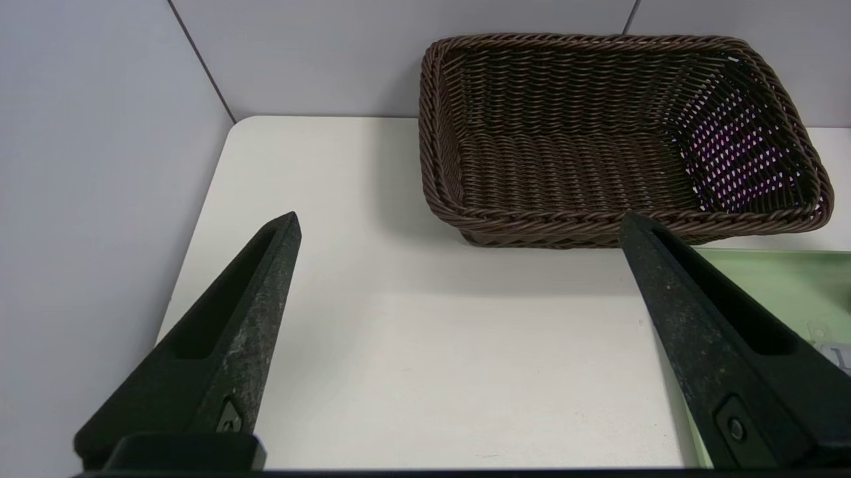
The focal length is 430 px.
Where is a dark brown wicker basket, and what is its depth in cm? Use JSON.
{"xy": [598, 220], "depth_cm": 29.9}
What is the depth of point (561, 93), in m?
0.418
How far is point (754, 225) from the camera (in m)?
0.295
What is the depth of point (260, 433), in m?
0.323
